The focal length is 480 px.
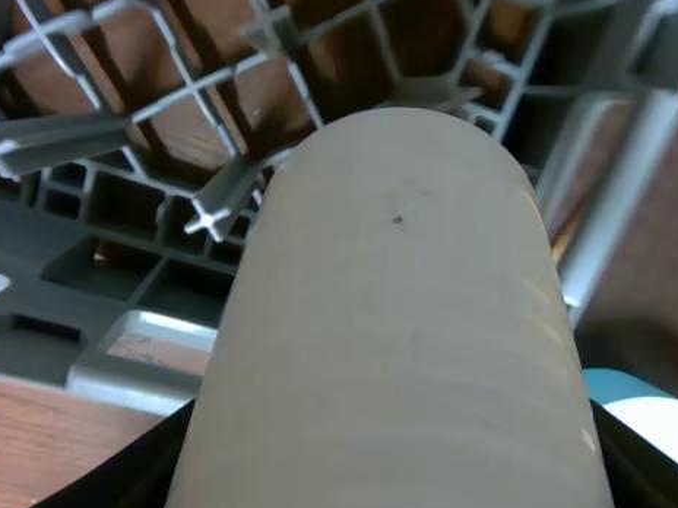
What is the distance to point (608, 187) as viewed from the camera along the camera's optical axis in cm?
12.8

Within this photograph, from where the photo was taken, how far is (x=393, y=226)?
74 mm

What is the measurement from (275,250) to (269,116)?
14.3 centimetres

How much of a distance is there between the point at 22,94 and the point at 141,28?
2.20 inches

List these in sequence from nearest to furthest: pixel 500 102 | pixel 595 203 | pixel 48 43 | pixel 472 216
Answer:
1. pixel 472 216
2. pixel 595 203
3. pixel 48 43
4. pixel 500 102

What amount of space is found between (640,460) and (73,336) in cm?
15.5

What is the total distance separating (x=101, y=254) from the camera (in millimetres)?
219

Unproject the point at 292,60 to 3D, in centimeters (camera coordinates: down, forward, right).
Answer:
(-7.9, 19.6, -1.8)

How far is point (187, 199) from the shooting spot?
0.211 meters

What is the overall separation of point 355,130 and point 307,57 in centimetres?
12.5

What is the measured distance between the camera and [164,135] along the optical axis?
0.686ft

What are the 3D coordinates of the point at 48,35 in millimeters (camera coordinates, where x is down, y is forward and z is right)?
(-78, 177, -102)

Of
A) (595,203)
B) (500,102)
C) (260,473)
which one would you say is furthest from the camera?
(500,102)

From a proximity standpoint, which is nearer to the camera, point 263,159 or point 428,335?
point 428,335

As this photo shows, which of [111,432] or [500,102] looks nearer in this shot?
[500,102]

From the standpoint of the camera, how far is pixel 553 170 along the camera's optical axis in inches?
6.18

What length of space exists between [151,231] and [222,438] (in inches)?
6.76

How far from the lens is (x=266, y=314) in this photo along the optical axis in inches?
2.78

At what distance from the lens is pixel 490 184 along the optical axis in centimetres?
8.6

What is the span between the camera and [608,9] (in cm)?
15.9

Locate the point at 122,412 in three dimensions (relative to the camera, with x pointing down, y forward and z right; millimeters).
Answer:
(83, 258, -112)

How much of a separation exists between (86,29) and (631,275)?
0.923 ft

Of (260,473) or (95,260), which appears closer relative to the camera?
(260,473)
